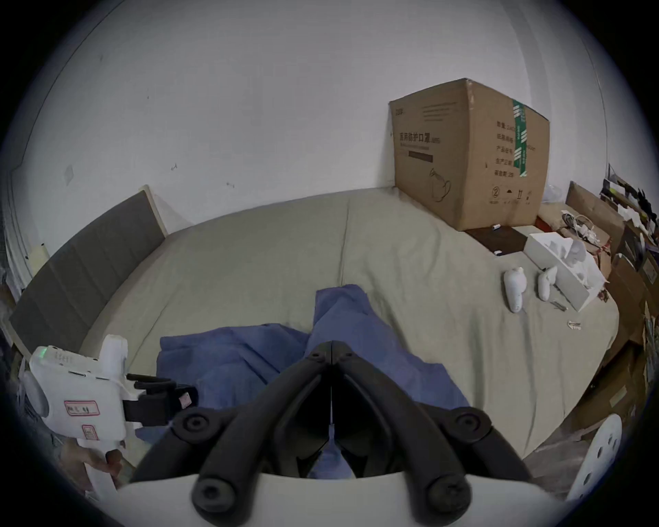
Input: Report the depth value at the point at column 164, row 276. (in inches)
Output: 21.9
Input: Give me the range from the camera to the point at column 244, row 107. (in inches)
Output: 28.4
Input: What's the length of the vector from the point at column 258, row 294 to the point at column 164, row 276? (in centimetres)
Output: 47.0
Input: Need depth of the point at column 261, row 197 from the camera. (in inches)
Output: 39.7
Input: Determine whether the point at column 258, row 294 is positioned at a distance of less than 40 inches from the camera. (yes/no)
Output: yes
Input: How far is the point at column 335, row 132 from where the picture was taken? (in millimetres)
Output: 862
